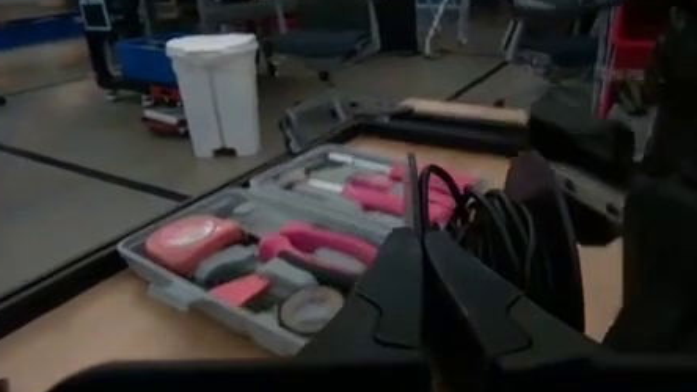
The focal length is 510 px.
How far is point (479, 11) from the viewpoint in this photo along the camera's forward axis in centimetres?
469.6

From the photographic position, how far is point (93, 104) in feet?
12.731

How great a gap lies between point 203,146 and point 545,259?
2729 millimetres

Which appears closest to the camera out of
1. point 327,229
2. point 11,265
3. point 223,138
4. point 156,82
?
point 327,229

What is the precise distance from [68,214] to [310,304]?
2.260 metres

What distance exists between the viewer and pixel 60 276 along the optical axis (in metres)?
0.373

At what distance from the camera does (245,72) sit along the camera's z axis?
2.538 m

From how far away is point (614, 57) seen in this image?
1538 mm

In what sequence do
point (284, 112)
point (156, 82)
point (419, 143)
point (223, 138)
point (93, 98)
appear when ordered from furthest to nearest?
point (93, 98) > point (284, 112) > point (156, 82) > point (223, 138) > point (419, 143)

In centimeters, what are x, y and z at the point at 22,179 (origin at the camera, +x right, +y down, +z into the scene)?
(-162.7, -8.6, 264.2)

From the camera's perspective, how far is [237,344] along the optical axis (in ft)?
1.052

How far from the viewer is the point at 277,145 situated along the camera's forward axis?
2805mm

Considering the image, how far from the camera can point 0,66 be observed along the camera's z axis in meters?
4.604

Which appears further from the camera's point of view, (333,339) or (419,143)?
(419,143)

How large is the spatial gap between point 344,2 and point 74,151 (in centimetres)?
178.4

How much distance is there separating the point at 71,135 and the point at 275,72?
5.299 ft

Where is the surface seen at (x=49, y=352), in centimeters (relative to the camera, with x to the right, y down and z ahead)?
(-18.3, 9.5, 32.8)

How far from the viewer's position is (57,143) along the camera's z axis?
10.253 ft

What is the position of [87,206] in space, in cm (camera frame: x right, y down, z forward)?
(-114.2, 4.2, 230.8)

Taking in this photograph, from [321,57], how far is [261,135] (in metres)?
0.573

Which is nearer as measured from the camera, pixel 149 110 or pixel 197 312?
pixel 197 312

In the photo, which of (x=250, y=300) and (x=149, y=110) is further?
(x=149, y=110)

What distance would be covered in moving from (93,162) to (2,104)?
176.1cm
